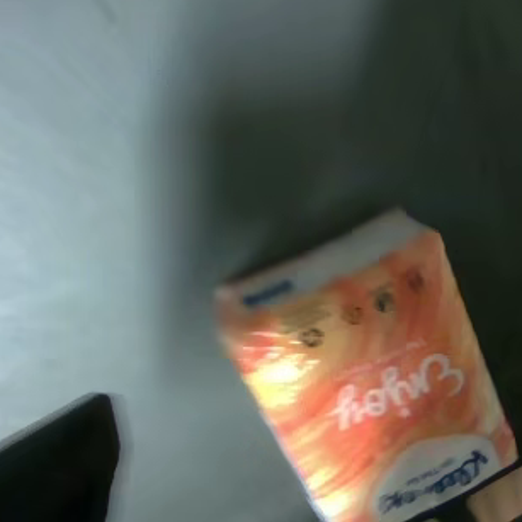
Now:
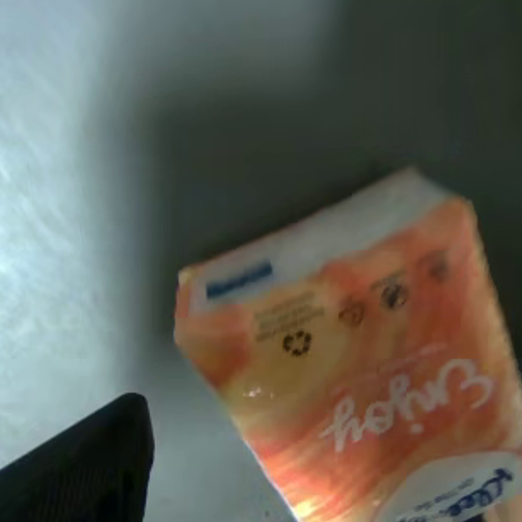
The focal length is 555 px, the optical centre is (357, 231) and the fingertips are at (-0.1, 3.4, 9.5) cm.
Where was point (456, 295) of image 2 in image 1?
[431, 302]
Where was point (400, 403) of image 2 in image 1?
[391, 391]
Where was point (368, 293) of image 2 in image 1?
[364, 299]
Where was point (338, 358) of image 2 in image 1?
[342, 350]
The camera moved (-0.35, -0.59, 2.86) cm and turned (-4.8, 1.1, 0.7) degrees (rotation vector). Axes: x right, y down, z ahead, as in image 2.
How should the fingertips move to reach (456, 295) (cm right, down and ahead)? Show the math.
In image 1: (431, 302)
Lens distortion: small
With the camera's turn undone = (431, 302) rotated by (4.8, -1.1, -0.7) degrees = (420, 254)
Disparity in y = 254 - 295 = -41 px
Pixels from centre = 254 - 231 = 23 px
Depth = (focal length * move down - pixels from centre * move ahead) / disparity = (555 * (-0.59) - 23 * 2.86) / (-41) = (-327.45 - 65.78) / (-41) = -393.23 / (-41) = 9.6 cm
Right of the camera = (x - centre x) * depth / focal length = (456 - 357) * 9.6 / 555 = 1.7 cm
Down from the camera = (y - centre y) * depth / focal length = (295 - 231) * 9.6 / 555 = 1.1 cm
Offset = (right, down, depth) - fingertips = (1.7, 1.1, 9.6) - (-0.1, 3.4, 9.5) = (1.8, -2.3, 0.1) cm
Between the fingers? no
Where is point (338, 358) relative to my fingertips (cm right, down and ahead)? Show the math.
In image 1: (342, 350)
Lens distortion: small
With the camera's turn undone = (342, 350) rotated by (4.8, -1.1, -0.7) degrees = (333, 302)
Disparity in y = 302 - 358 = -56 px
Pixels from centre = 302 - 231 = 71 px
Depth = (focal length * move down - pixels from centre * move ahead) / disparity = (555 * (-0.59) - 71 * 2.86) / (-56) = (-327.45 - 203.06) / (-56) = -530.51 / (-56) = 9.5 cm
Right of the camera = (x - centre x) * depth / focal length = (338 - 357) * 9.5 / 555 = -0.3 cm
Down from the camera = (y - centre y) * depth / focal length = (358 - 231) * 9.5 / 555 = 2.2 cm
Offset = (right, down, depth) - fingertips = (-0.3, 2.2, 9.5) - (-0.1, 3.4, 9.5) = (-0.2, -1.2, 0.0) cm
Between the fingers? maybe
